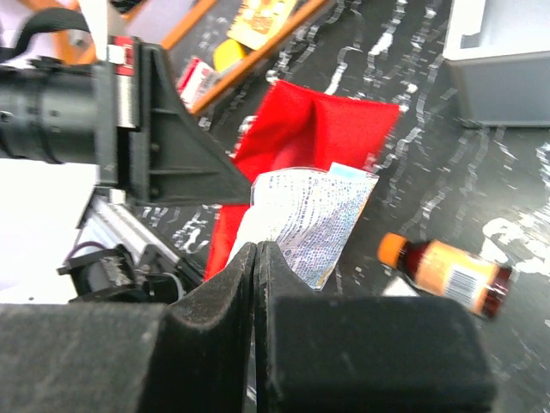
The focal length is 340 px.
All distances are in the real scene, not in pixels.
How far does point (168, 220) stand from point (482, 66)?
439mm

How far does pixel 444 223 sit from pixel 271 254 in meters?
0.24

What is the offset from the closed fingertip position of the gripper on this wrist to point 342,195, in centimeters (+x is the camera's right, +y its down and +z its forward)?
(4.1, -2.4, 1.7)

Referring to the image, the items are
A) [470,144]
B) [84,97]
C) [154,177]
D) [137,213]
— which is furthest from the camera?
[137,213]

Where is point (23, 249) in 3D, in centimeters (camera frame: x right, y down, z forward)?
(-45.6, 7.1, 60.5)

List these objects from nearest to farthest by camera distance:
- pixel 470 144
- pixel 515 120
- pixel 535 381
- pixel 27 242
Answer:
1. pixel 535 381
2. pixel 515 120
3. pixel 470 144
4. pixel 27 242

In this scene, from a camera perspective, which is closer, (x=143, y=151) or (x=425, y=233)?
(x=143, y=151)

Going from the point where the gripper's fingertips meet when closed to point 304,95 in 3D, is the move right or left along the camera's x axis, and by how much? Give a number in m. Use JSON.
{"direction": "right", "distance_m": 0.026}

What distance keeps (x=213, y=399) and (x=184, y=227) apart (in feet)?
1.48

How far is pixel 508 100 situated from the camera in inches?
9.80

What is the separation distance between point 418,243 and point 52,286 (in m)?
0.36

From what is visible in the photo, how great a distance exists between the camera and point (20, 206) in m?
0.57

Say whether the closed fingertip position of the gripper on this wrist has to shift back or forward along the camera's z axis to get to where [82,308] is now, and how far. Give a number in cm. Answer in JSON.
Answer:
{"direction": "back", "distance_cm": 11.6}

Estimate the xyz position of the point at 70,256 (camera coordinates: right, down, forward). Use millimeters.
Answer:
(-407, 93, 663)

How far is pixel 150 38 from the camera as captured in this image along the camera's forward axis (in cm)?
56.5

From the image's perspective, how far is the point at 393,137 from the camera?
1.141 feet

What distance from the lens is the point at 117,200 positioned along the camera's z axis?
0.20m

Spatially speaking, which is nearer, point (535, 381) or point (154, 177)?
point (154, 177)

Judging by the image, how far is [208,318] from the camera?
0.07 metres

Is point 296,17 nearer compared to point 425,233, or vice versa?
point 425,233

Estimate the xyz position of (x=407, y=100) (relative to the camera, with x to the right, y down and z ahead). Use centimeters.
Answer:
(13.6, -11.3, 34.6)

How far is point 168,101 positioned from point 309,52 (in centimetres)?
27.7

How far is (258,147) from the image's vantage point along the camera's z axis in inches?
9.38

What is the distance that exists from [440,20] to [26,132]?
1.239ft

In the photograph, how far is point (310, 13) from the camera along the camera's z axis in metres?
0.41

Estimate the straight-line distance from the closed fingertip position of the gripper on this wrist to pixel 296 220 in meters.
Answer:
0.02

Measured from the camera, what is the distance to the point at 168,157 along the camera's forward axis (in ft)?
0.74
